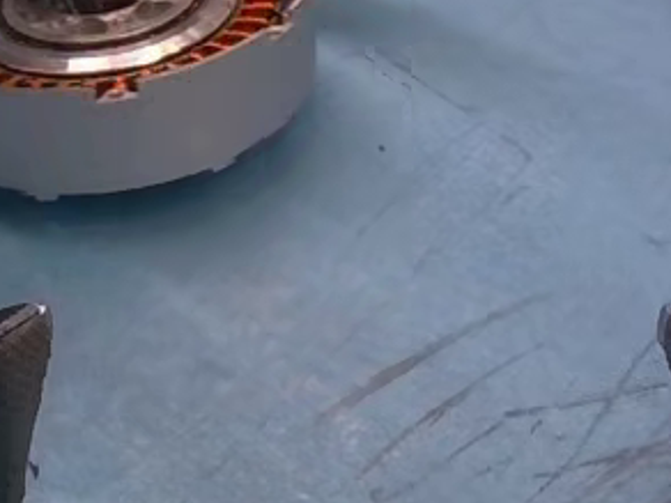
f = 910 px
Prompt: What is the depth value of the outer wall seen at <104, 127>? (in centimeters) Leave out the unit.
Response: 17.6

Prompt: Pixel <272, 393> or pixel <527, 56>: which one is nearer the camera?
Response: pixel <272, 393>

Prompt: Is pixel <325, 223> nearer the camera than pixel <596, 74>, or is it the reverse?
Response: pixel <325, 223>

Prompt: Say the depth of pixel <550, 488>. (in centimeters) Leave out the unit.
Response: 15.6

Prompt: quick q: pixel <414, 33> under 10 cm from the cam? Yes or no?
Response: No

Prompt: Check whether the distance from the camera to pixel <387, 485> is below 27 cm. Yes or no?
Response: Yes

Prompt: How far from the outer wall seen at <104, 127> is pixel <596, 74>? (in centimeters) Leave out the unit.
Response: 13.4

